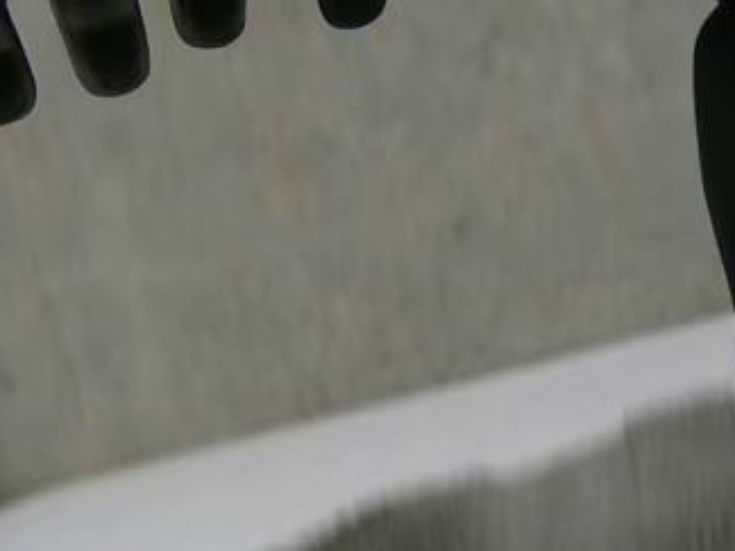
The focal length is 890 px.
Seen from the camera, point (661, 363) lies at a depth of 524 mm.
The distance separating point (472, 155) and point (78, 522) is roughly 325 mm.
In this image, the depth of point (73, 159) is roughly 562 mm.
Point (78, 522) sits 506 mm from the camera.
